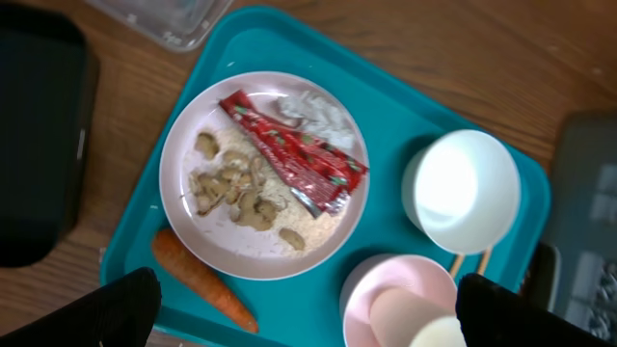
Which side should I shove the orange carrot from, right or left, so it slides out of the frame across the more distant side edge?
left
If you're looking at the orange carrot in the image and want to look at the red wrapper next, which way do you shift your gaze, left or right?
right
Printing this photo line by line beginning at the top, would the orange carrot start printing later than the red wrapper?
yes
